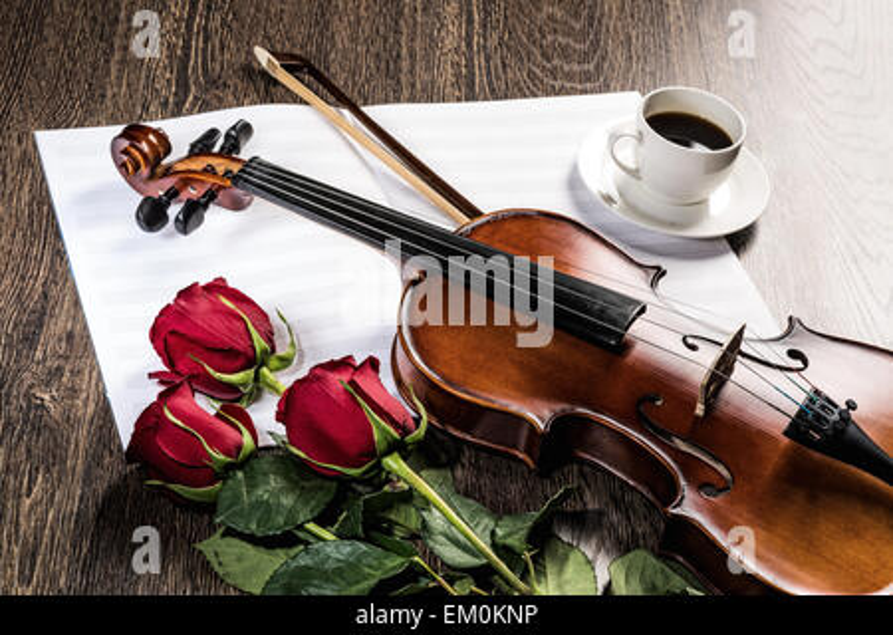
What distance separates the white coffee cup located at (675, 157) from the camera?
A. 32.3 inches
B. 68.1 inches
A.
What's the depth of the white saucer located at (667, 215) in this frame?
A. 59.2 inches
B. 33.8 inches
B.
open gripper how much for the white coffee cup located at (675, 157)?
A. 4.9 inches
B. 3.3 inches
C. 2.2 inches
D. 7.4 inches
B.
